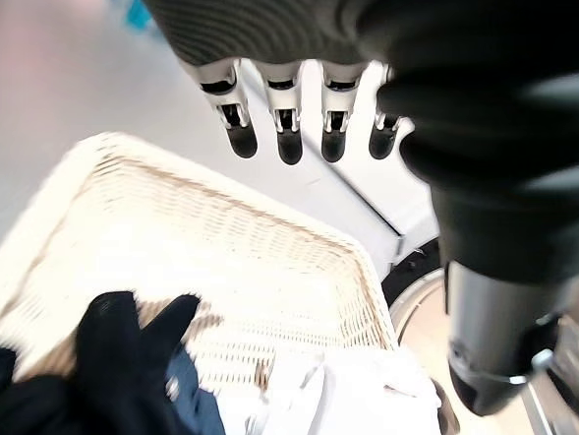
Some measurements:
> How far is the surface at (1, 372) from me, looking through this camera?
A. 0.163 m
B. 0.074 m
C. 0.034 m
A.
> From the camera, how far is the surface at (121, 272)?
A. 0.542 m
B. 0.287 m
B.
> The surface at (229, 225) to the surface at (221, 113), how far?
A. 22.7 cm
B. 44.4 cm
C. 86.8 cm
A.
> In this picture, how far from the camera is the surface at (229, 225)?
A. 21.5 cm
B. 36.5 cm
B.
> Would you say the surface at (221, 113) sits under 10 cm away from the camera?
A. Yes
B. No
B.
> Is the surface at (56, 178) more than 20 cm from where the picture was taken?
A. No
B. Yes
B.
